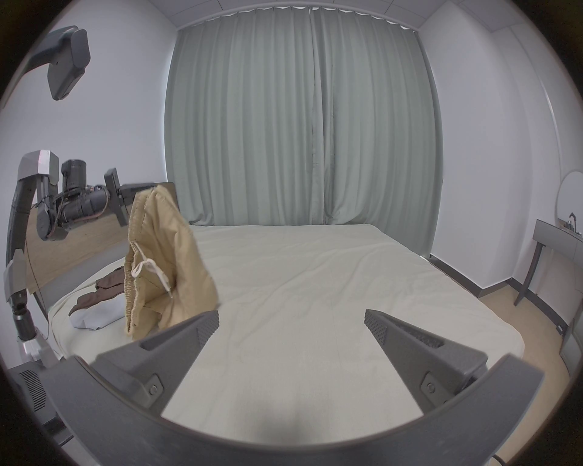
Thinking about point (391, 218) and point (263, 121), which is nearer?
point (263, 121)

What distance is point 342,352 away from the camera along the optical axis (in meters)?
0.31

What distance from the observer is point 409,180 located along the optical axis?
4.093ft

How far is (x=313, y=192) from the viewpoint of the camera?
4.484 ft

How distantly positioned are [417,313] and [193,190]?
1817 mm

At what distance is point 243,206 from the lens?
146.5 cm

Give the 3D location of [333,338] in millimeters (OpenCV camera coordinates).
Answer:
(109, 270, 352)

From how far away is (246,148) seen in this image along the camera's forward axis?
128.9 centimetres

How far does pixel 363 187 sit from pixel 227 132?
1309mm

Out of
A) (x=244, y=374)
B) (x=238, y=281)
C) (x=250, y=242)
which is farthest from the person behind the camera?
(x=250, y=242)

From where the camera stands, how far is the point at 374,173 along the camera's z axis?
1.27 metres

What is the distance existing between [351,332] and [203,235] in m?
1.23

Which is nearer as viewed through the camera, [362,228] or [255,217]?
[362,228]

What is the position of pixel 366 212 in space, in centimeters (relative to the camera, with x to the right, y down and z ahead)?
(72.4, -19.5, 140.2)

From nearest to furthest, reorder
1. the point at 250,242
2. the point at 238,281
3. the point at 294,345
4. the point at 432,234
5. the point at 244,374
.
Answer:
the point at 244,374
the point at 294,345
the point at 238,281
the point at 250,242
the point at 432,234

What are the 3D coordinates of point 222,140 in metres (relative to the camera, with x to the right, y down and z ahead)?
(-0.636, -0.860, 1.267)

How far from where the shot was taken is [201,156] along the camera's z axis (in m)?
1.30

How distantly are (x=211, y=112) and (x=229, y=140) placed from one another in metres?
0.36

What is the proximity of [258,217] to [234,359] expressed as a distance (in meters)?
1.27

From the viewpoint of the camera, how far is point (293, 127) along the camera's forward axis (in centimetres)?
121.3

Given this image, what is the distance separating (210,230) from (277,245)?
0.73 m

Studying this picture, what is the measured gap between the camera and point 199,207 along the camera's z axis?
1437 mm

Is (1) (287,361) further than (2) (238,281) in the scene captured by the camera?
No
